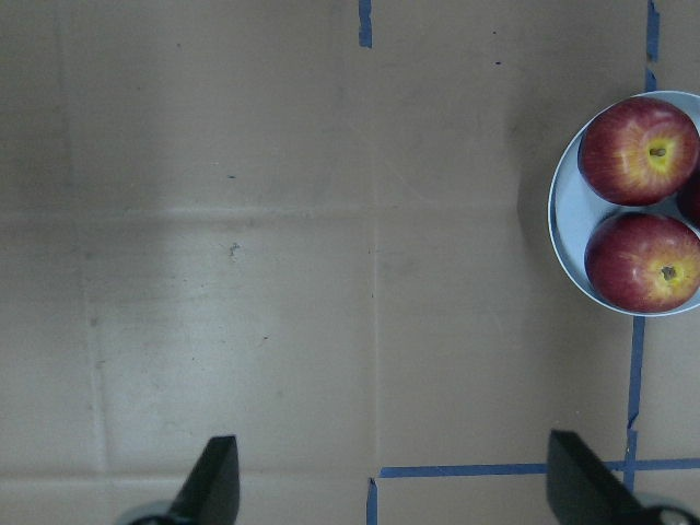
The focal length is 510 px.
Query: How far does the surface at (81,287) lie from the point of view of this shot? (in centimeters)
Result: 44.3
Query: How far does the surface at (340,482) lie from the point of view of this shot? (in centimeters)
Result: 46.8
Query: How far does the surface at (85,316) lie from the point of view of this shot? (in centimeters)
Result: 44.6
